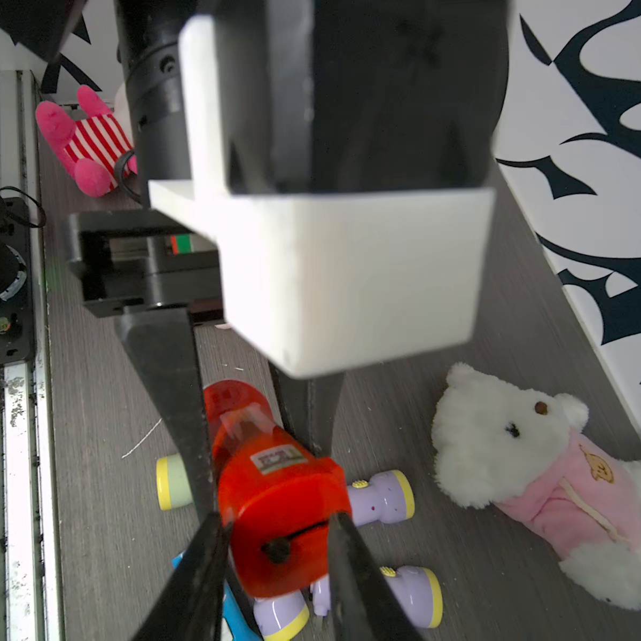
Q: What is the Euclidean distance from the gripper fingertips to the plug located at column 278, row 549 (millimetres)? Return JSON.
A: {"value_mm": 9}
